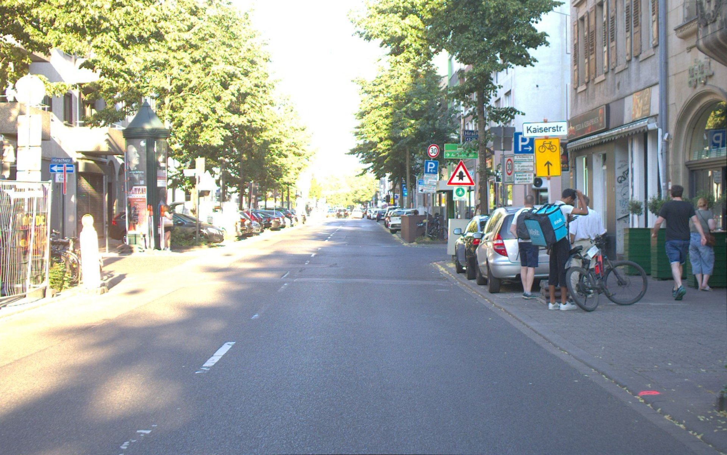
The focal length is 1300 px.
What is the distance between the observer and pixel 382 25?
32.5 meters

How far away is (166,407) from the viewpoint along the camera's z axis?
9907 millimetres

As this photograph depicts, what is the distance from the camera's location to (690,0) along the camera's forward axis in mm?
27578

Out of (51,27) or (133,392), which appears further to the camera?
(51,27)

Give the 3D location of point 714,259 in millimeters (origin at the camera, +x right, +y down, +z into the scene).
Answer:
(6151, 634, 22583)

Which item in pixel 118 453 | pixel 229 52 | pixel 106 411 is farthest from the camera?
pixel 229 52

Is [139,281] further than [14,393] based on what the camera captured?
Yes

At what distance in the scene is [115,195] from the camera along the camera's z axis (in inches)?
2505

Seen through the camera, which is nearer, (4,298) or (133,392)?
(133,392)

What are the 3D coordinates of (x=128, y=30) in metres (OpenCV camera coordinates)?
(-4.51, -3.70, 25.16)

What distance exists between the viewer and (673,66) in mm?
28807

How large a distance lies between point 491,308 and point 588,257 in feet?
7.28

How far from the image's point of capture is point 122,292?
80.7 feet

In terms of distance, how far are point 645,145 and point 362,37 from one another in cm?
781

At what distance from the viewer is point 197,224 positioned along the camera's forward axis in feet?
172

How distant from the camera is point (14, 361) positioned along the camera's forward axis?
1346 centimetres

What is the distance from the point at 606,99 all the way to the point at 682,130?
871cm

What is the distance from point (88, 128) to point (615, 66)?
28572 millimetres

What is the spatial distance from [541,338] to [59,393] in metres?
7.11

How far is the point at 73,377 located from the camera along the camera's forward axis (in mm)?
11915

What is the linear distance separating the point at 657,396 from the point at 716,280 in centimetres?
1249

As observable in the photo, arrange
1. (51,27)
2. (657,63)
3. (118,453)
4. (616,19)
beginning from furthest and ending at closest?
(616,19), (657,63), (51,27), (118,453)

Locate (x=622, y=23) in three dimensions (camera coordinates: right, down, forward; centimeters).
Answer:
(698, -529, 3468)
